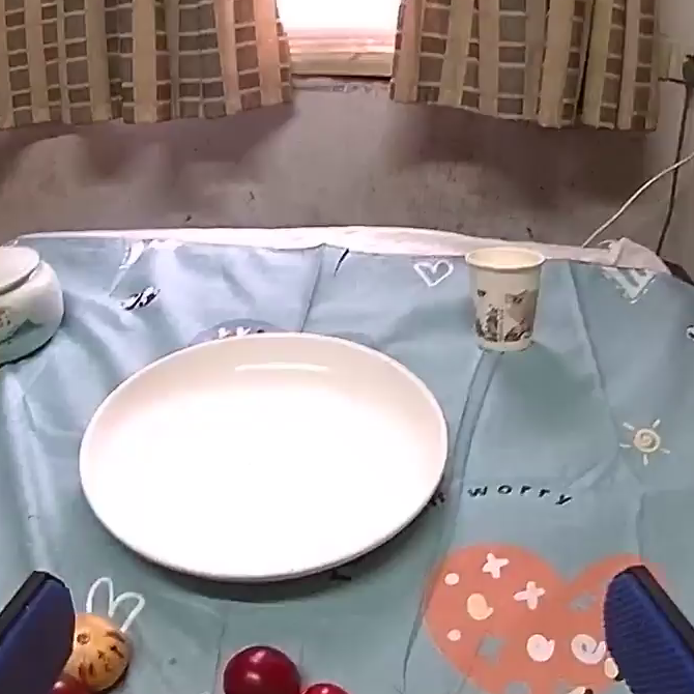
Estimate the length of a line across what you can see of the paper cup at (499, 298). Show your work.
Real span: about 5.8 cm
Opposite edges: (473, 298), (538, 298)
Apparent span = 538 - 473 = 65 px
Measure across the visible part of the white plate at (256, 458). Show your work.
Real span: about 25.2 cm
Opposite edges: (80, 457), (445, 457)
Apparent span = 445 - 80 = 365 px
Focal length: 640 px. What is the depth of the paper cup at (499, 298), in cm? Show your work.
Depth = focal length * real span / apparent span = 640 * 5.8 / 65 = 57.1 cm
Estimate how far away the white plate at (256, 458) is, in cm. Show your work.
Depth = focal length * real span / apparent span = 640 * 25.2 / 365 = 44.2 cm
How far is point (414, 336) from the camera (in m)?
0.59
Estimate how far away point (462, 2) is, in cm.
88.4
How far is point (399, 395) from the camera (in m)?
0.48
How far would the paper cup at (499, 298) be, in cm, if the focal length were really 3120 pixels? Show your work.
Depth = focal length * real span / apparent span = 3120 * 5.8 / 65 = 278.4 cm
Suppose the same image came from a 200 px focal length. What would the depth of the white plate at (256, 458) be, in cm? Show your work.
Depth = focal length * real span / apparent span = 200 * 25.2 / 365 = 13.8 cm
